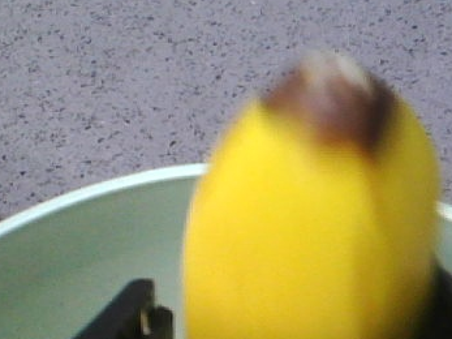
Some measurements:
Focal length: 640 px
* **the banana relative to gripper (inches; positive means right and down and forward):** (+0, -1, -1)
